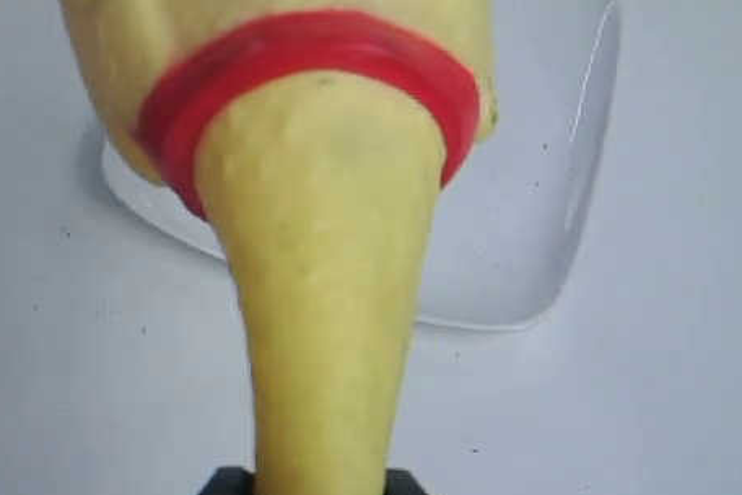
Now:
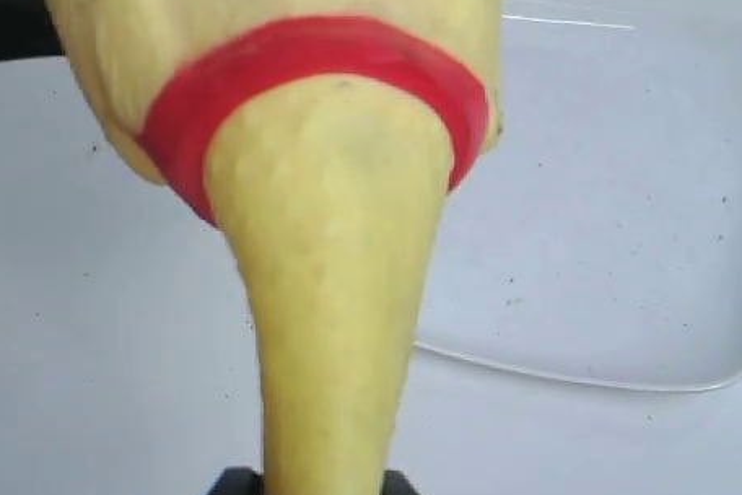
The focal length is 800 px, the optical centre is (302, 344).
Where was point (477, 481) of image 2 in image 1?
hidden
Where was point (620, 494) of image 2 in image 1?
[425, 425]
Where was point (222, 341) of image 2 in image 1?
[30, 253]
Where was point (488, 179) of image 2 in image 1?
hidden
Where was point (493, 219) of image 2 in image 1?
hidden
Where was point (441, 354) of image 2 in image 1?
hidden
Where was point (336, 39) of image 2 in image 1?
moved
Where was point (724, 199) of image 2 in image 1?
[544, 146]
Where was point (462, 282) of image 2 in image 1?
hidden
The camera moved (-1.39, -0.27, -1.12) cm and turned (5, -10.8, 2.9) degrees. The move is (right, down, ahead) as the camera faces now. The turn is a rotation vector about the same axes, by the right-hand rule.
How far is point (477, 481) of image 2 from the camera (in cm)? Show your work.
In image 1: hidden, so can't triangulate
Depth ≈ 35.8 cm
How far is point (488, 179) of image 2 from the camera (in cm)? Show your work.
In image 1: hidden, so can't triangulate
Depth ≈ 42.4 cm
